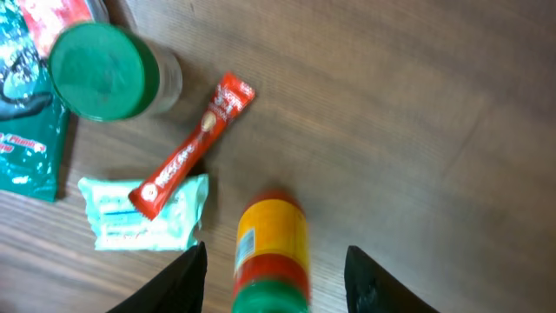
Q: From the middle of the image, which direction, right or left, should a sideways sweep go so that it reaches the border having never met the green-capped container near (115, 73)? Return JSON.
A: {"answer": "right"}
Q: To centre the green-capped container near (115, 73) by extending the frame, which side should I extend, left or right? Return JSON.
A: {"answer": "left"}
